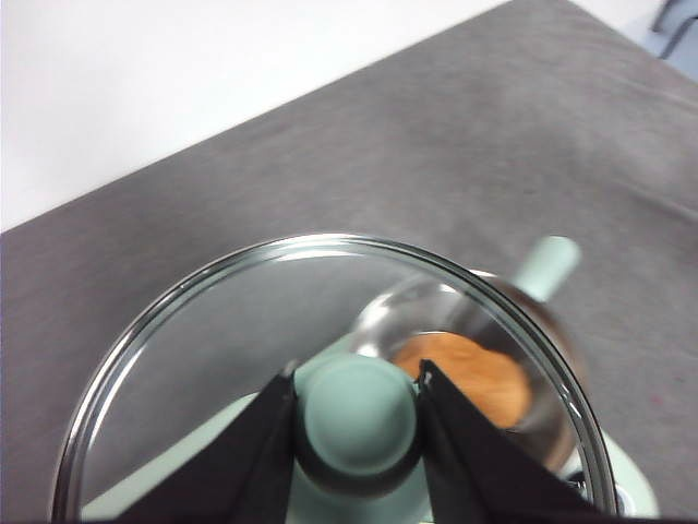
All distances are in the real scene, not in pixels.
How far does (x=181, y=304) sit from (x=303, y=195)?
0.41 meters

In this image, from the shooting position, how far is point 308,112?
624 millimetres

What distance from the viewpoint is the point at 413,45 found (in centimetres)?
71.4

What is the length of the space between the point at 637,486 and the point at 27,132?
57.4 centimetres

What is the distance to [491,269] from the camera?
528 mm

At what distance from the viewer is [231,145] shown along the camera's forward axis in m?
0.58

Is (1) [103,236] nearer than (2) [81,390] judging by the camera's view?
No

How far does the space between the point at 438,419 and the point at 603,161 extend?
2.053ft

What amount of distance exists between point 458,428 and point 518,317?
0.09 metres

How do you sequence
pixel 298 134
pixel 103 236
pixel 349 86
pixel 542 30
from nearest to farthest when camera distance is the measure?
pixel 103 236 < pixel 298 134 < pixel 349 86 < pixel 542 30

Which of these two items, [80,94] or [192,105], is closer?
[80,94]

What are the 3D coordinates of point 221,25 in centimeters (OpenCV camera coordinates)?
(-13.1, -23.0, 48.2)

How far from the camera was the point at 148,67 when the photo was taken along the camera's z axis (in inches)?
18.24

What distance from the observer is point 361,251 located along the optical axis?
17.5cm

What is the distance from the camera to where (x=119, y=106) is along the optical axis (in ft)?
1.56

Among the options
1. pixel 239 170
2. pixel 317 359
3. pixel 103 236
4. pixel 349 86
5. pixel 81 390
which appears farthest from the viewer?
pixel 349 86

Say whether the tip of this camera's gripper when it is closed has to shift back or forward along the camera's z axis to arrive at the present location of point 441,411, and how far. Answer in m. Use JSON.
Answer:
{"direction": "back", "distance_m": 0.027}

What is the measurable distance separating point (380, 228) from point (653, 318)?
0.30 metres

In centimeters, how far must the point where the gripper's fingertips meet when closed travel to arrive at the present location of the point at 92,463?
8.2

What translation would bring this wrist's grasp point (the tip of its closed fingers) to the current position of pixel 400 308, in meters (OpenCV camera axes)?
(0.015, -0.013, 0.055)

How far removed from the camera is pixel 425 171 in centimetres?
59.1

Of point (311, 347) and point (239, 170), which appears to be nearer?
point (311, 347)

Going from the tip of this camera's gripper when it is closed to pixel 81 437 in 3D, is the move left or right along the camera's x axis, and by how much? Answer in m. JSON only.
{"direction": "left", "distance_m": 0.079}

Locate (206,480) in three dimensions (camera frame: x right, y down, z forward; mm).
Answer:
(-23, 33, 75)

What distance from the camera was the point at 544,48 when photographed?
0.73 m

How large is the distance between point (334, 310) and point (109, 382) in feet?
0.97

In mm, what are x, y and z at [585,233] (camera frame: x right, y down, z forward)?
(258, -33, 564)
